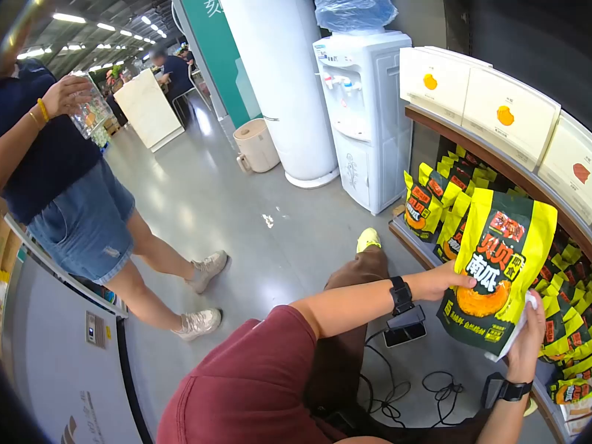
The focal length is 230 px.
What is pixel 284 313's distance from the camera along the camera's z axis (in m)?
0.300

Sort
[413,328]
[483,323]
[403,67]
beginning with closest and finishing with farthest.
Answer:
[483,323] → [403,67] → [413,328]

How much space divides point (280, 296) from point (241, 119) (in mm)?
1238

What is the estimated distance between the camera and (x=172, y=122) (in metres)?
2.232

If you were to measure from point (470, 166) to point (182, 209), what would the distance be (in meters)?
1.930

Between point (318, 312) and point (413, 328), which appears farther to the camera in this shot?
point (413, 328)

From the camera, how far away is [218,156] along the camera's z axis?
1.991 metres

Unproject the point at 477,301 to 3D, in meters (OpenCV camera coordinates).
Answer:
(0.289, 0.133, 0.263)

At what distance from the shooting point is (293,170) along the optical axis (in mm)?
1256

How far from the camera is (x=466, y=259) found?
311 mm

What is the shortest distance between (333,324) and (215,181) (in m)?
1.643

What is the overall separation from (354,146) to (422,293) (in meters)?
0.637

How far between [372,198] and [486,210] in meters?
0.700

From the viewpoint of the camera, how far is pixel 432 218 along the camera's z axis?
26.29 inches

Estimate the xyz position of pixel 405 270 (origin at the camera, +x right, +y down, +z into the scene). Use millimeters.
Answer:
(448, 204, 847)

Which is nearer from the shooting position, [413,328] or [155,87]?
[413,328]

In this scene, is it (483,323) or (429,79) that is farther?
(429,79)

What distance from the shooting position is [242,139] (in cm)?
134.6

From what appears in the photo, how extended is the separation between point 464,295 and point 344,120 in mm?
750

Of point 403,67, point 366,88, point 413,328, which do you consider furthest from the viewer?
point 413,328

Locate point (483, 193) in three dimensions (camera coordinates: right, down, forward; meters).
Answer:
(0.322, -0.045, 0.292)

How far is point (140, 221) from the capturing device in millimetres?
730

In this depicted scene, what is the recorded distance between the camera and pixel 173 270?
0.856 meters
